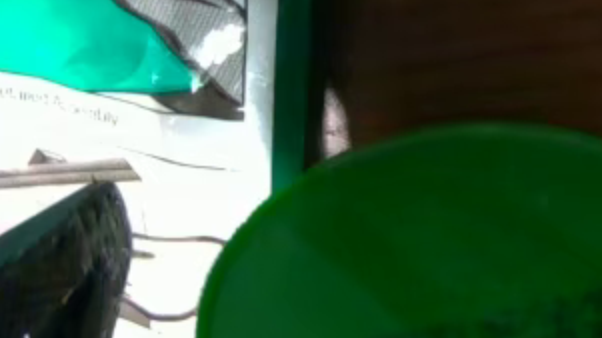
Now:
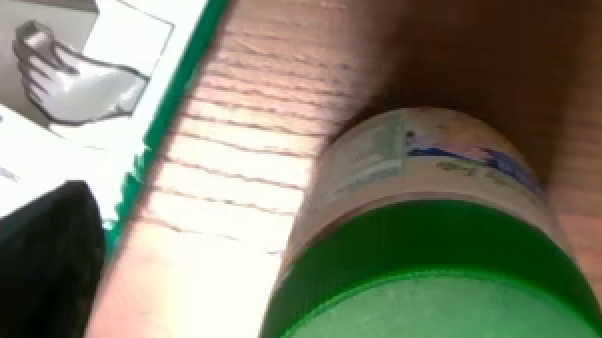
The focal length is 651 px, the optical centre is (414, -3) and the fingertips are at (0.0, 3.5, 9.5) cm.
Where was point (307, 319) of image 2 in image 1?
out of view
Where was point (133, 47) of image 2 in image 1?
[195, 210]
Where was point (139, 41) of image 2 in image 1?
[200, 200]
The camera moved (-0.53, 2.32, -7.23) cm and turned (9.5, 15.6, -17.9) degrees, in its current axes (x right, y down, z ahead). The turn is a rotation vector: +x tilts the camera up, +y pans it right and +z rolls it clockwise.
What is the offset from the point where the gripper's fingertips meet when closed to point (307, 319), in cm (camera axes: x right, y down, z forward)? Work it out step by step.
In image 1: out of view, so can't triangulate
Depth by eye ≈ 10.0 cm
Right of the camera = (x - centre x) * depth / focal length = (307 - 414) * 10.0 / 651 = -1.6 cm
Down from the camera = (y - centre y) * depth / focal length = (319 - (-3)) * 10.0 / 651 = 4.9 cm
From the fingertips = (right, down, depth) - fingertips = (-1.6, 4.9, 10.0) - (0.0, 3.5, 9.5) = (-1.6, 1.4, 0.5) cm
Between the fingers? maybe
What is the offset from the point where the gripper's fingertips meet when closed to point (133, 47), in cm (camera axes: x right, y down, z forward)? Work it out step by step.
In image 1: (195, 210)
Lens distortion: small
Corrected for the turn = (195, 210) rotated by (-9.5, -15.6, 17.9) degrees = (-143, 253)
Disparity in x = -143 - 133 = -276 px
Pixels from centre = -143 - 414 = -557 px
Depth = (focal length * move right - pixels from centre * move ahead) / disparity = (651 * (-0.53) - (-557) * (-7.23)) / (-276) = (-345.03 - 4027.11) / (-276) = -4372.14 / (-276) = 15.8 cm
Right of the camera = (x - centre x) * depth / focal length = (133 - 414) * 15.8 / 651 = -6.8 cm
Down from the camera = (y - centre y) * depth / focal length = (47 - (-3)) * 15.8 / 651 = 1.2 cm
From the fingertips = (right, down, depth) - fingertips = (-6.8, 1.2, 15.8) - (0.0, 3.5, 9.5) = (-6.8, -2.3, 6.3) cm
Between the fingers? no
